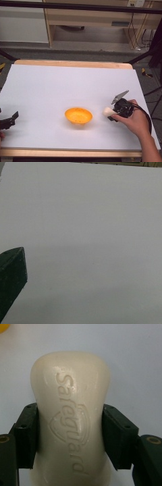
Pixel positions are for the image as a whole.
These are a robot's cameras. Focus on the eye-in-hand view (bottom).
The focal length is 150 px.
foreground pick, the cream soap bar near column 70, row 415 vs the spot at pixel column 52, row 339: cream soap bar near column 70, row 415
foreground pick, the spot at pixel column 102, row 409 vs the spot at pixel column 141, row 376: spot at pixel column 102, row 409
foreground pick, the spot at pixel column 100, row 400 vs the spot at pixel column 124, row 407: spot at pixel column 100, row 400
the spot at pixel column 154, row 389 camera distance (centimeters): 14.8
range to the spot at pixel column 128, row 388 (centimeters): 14.5
